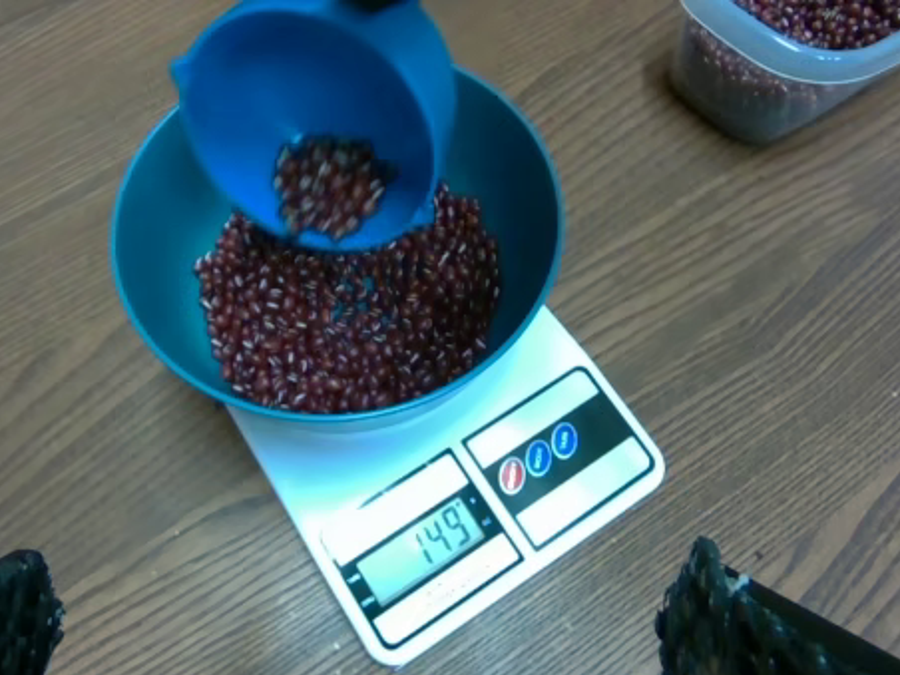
[request] For the bowl @ <174, 208> to end up at the display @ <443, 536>, does it shift right or left?
(A) left
(B) right
[reply] B
[request] Compared with 0.01 m, is the display wider?
(A) No
(B) Yes
[reply] B
[request] Express, in the camera's frame, the shift needed to bring the display @ <443, 536> to the location of the blue scoop @ <301, 68>: left/right, up/down, forward/back.
(A) left 0.05 m; up 0.17 m; back 0.07 m
(B) right 0.05 m; up 0.17 m; back 0.07 m
(C) left 0.05 m; down 0.17 m; back 0.07 m
(D) right 0.05 m; down 0.17 m; back 0.07 m
[reply] A
[request] To bring the bowl @ <174, 208> over to the display, does the robot need to move it down or up in the image?
(A) up
(B) down
[reply] B
